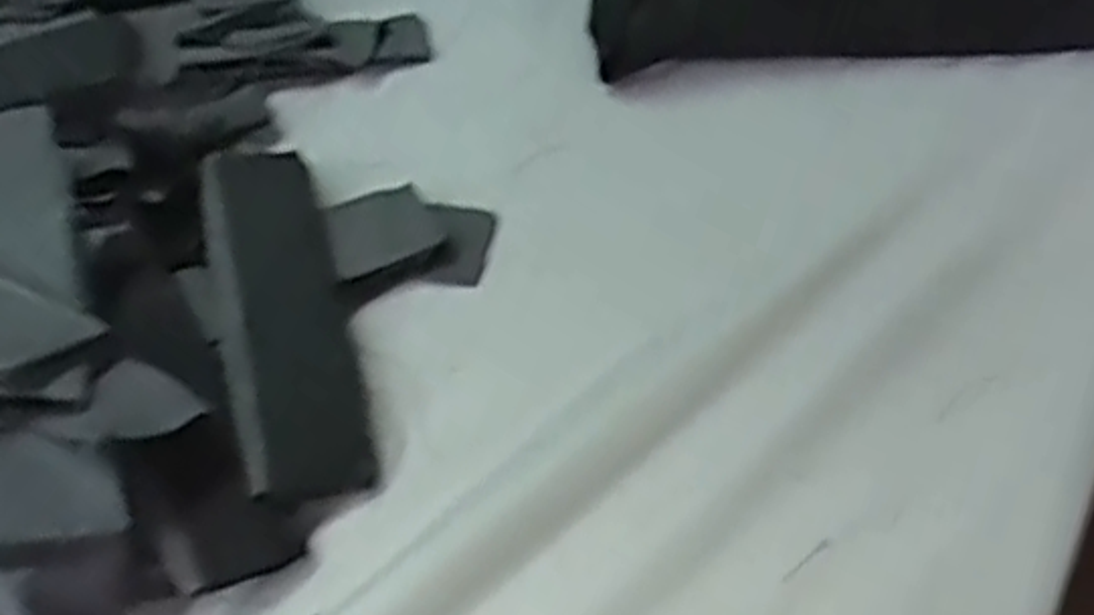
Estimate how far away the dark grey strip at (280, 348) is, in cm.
46.3
